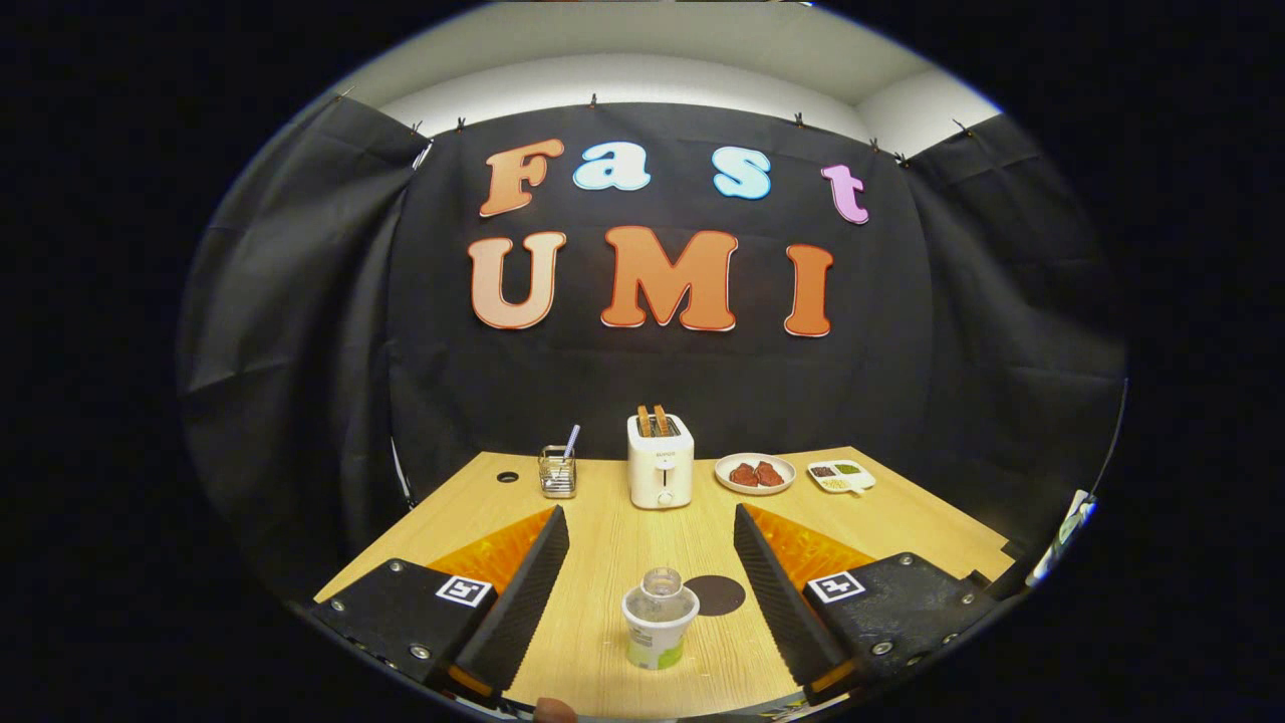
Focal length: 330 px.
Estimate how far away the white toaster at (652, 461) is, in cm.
59.0
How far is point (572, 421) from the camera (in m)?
0.849
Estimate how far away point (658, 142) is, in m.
0.790
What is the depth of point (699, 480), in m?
0.693
